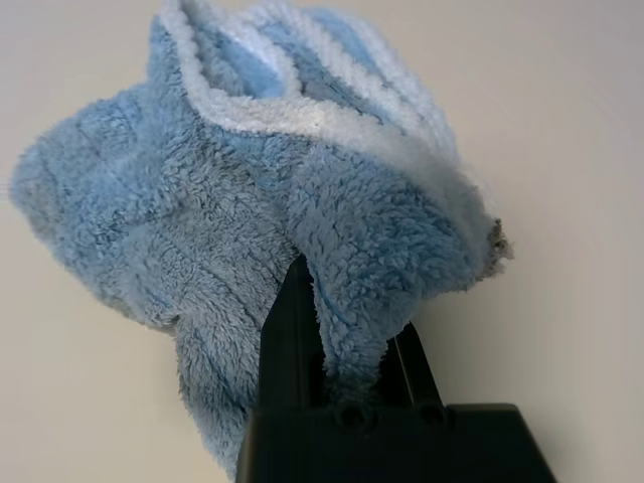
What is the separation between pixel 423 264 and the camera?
3.62 inches

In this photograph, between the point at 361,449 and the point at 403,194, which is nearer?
the point at 361,449

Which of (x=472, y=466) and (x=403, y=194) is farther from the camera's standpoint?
(x=403, y=194)

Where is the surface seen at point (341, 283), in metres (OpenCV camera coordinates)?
(0.006, 0.010, 0.095)

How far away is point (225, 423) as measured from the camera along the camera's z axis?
0.112 m

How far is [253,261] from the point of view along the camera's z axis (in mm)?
120

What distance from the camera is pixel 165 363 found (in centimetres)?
16.4

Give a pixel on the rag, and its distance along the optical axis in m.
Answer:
[222,201], 0.125 m

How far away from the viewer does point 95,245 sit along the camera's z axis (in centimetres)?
12.6

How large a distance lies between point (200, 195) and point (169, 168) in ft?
0.043

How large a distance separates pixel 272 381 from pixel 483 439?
0.138ft

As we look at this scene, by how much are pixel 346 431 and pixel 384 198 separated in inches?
2.16

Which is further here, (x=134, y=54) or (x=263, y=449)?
(x=134, y=54)

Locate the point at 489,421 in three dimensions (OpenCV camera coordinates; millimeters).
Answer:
(30, 31, 68)

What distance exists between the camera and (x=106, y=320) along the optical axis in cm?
16.9

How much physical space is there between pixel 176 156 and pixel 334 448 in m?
0.098

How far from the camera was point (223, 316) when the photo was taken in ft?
0.378

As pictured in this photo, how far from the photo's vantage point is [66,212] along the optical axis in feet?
0.420
